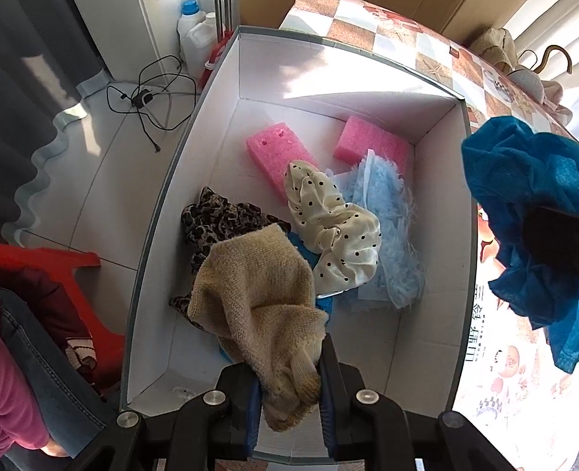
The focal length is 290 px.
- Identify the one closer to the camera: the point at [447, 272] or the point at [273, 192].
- the point at [447, 272]
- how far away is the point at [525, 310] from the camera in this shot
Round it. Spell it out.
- eight centimetres
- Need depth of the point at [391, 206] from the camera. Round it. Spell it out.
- twenty-three centimetres
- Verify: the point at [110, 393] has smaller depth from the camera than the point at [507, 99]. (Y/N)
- N
